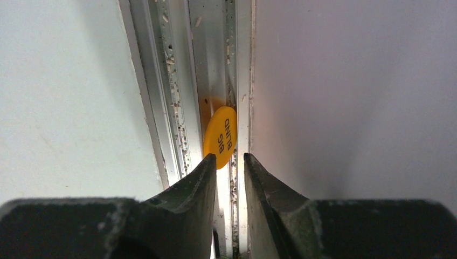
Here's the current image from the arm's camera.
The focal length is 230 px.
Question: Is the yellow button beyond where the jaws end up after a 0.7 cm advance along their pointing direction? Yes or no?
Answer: yes

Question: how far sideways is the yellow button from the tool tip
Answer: 0.7 cm left

